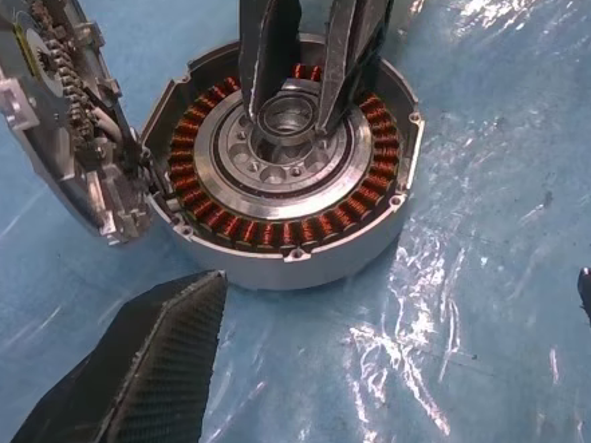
[INFO] lens-to-point <471, 370> distance: 160 mm
[INFO] point <499, 240> depth estimate: 182 mm
[INFO] depth at point <527, 98>: 215 mm
